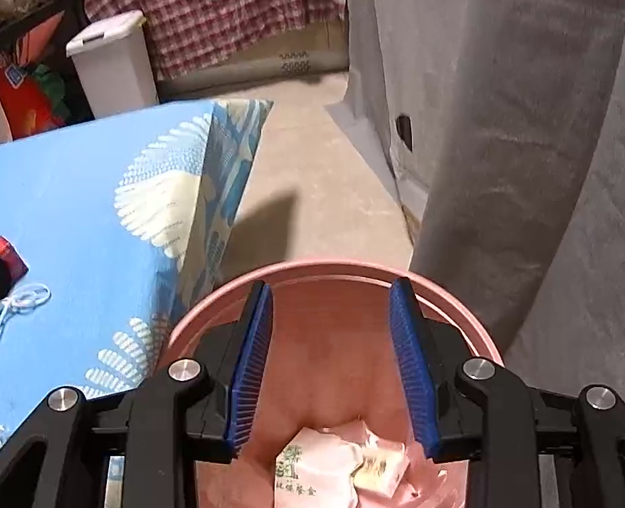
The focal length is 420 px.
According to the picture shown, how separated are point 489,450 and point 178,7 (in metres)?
1.286

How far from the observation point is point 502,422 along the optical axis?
0.213ft

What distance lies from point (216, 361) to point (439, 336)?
0.051 metres

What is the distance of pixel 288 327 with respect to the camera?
0.377 m

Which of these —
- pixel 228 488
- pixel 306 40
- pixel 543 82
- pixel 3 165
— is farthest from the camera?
pixel 306 40

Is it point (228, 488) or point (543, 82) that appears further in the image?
point (228, 488)

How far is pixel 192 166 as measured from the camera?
415 millimetres

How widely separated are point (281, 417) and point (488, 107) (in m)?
0.384

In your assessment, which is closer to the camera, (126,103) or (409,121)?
(409,121)

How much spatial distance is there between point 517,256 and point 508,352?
4.64 inches

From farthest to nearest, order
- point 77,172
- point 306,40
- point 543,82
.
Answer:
point 306,40, point 77,172, point 543,82

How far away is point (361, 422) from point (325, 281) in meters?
0.239

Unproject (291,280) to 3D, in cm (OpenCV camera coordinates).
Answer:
(-1.8, 2.3, 35.4)

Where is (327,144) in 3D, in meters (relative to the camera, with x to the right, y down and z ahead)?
(0.035, -0.268, 0.997)

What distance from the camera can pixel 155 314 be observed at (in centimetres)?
28.7

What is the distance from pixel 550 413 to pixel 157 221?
339 mm

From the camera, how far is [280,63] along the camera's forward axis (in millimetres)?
1260

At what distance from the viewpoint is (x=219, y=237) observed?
461 millimetres

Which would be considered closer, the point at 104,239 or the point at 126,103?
the point at 104,239

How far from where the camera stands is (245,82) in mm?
1289

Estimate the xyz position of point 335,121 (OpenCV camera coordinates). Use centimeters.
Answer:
(6.0, -35.4, 107.3)

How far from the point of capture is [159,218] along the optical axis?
0.351 m

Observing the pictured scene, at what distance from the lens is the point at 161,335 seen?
288 millimetres
